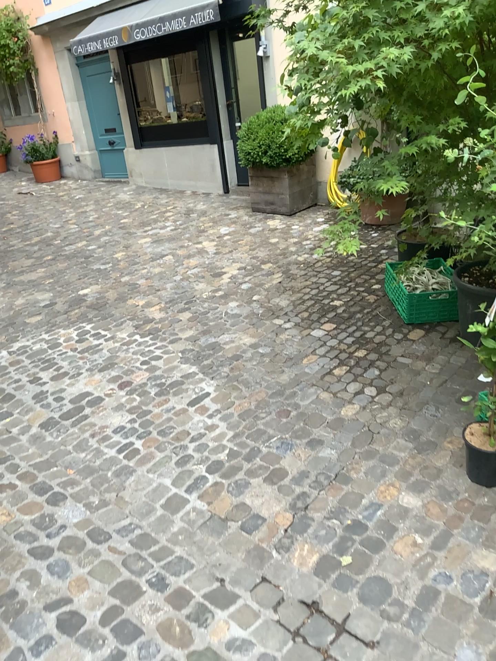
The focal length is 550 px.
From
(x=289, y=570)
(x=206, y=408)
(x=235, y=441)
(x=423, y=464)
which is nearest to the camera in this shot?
(x=289, y=570)

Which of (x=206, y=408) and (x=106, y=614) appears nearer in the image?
(x=106, y=614)

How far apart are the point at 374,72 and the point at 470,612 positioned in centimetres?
178

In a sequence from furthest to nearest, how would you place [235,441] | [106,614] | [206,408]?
[206,408] > [235,441] > [106,614]

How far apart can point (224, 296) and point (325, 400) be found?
5.42 feet

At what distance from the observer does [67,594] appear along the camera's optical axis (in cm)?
186

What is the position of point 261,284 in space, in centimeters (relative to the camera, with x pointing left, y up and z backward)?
(-11, 32, -445)

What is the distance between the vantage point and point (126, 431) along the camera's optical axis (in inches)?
108

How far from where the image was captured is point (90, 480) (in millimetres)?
2430

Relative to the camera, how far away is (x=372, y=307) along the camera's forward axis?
12.6 feet

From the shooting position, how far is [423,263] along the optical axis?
3848 mm

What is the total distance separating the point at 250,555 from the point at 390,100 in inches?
75.7

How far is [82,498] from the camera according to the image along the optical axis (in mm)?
2324

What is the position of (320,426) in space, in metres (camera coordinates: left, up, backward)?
(-0.35, -0.49, -2.64)

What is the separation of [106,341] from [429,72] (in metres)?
2.54

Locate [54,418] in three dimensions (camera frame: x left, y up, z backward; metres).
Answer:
(1.02, -0.50, -2.92)

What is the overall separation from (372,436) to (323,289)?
185 centimetres

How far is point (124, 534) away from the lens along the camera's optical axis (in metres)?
2.12

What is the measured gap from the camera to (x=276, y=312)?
3910 mm

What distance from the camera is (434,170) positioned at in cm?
251

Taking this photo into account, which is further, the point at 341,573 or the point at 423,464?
the point at 423,464

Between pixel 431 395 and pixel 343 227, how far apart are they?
1.13 m

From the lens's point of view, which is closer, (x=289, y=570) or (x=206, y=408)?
(x=289, y=570)
